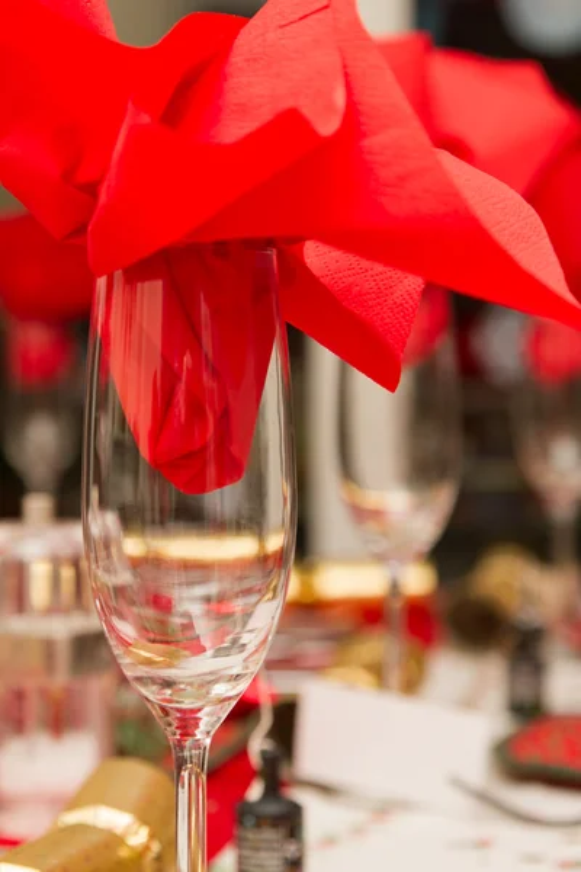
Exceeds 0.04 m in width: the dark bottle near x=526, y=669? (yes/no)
No
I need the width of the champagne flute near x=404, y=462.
0.060 m
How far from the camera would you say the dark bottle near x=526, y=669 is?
1.032 m
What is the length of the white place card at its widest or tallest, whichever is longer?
0.088 m
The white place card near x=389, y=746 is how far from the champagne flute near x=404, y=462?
0.151 m
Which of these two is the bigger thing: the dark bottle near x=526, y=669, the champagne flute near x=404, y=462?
The champagne flute
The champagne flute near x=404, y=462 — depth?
0.955 m
